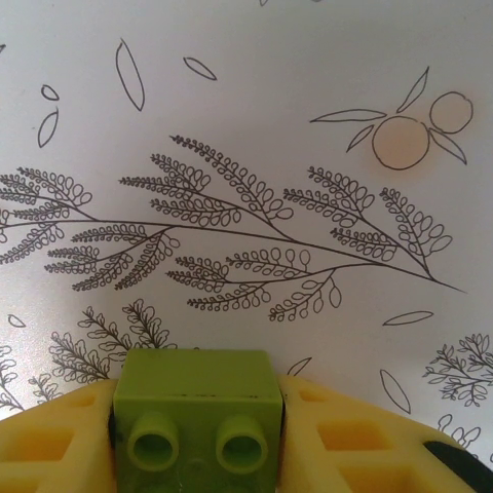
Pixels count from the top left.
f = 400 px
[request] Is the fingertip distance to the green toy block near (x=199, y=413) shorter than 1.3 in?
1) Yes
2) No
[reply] 1)
